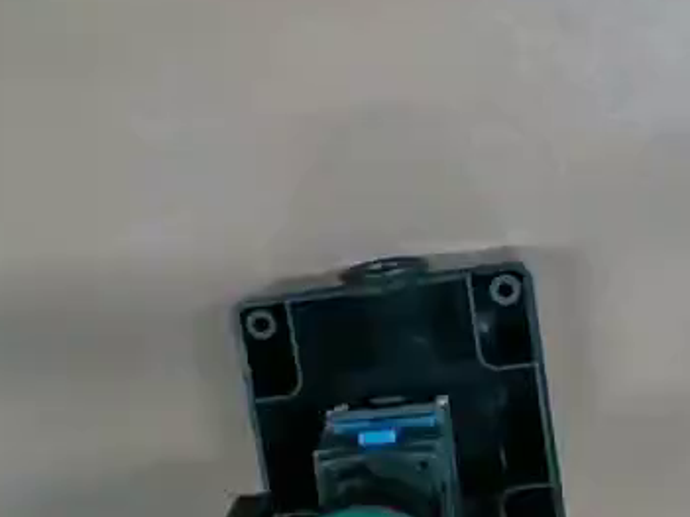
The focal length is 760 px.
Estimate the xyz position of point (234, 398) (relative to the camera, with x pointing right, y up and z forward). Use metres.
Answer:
(-0.031, -0.040, 0.221)

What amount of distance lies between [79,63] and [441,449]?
0.474 feet

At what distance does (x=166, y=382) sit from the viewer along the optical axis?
22.4cm

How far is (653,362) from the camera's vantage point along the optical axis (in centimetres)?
20.1

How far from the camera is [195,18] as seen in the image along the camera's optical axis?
0.210 m

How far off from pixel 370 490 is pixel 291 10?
12.6 centimetres

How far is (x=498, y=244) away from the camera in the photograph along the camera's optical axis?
0.670 ft

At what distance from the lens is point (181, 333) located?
0.727 feet

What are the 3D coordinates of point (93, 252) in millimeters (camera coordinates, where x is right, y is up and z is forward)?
(-71, 2, 223)

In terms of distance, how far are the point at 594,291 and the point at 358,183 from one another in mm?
71

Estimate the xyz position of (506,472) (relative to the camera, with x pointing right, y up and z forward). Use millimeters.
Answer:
(39, -52, 181)

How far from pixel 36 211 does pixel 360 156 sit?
0.094 m

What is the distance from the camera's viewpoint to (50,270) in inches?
8.89

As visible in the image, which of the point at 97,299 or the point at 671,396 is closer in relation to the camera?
the point at 671,396

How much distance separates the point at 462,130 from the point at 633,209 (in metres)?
0.050

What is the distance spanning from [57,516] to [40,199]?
9.4cm

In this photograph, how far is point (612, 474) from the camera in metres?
0.207

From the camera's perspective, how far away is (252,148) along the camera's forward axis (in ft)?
0.695

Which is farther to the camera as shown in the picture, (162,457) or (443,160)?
(162,457)

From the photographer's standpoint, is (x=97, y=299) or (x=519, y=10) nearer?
(x=519, y=10)

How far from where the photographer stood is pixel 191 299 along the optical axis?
8.66 inches
